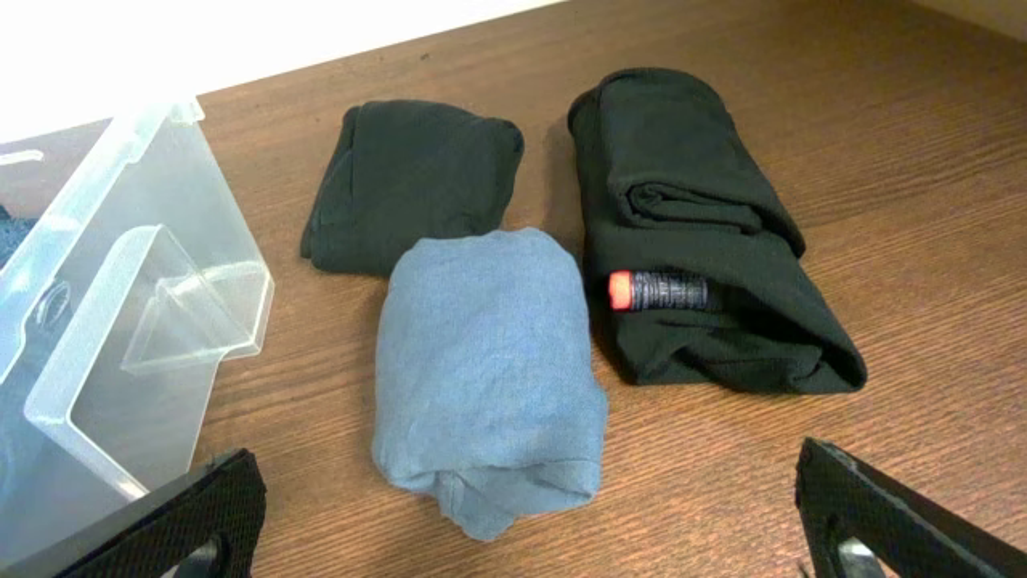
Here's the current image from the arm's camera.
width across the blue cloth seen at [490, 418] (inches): 4
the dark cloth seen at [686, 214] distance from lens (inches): 10
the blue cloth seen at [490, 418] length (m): 0.13
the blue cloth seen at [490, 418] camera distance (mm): 184
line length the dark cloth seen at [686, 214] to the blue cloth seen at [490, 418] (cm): 15
